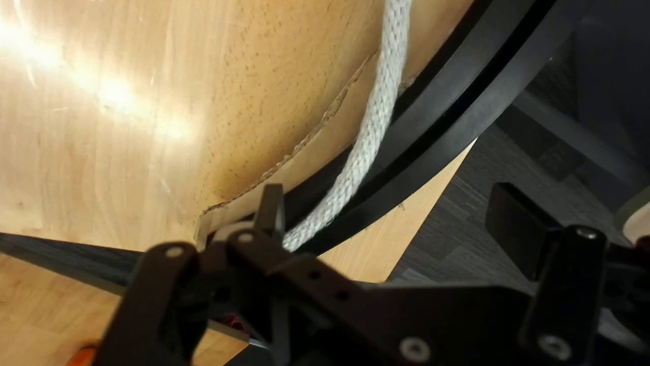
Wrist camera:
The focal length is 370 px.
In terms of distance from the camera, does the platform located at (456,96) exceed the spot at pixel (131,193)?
no
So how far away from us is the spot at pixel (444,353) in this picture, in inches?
2.9 in
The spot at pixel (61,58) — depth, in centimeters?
29.5 cm
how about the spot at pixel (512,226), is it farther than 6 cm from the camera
yes
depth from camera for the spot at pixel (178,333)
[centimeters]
7.8 cm
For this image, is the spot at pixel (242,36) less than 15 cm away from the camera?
no
